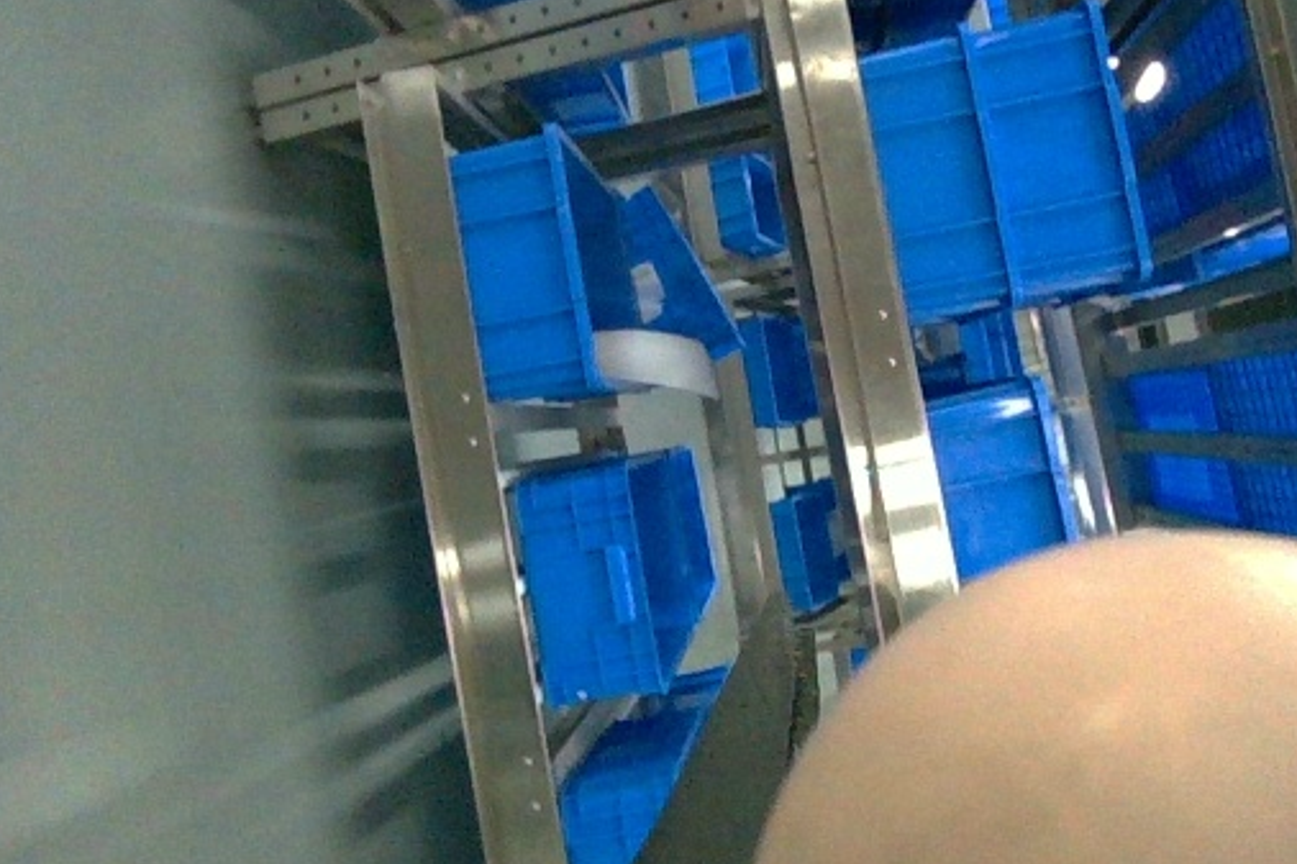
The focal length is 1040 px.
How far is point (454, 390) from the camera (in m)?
1.298
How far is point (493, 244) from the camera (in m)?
1.314
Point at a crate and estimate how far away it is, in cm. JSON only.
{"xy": [542, 242], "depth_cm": 130.7}
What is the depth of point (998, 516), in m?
1.240
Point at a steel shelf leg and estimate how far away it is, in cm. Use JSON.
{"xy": [490, 649], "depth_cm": 128.9}
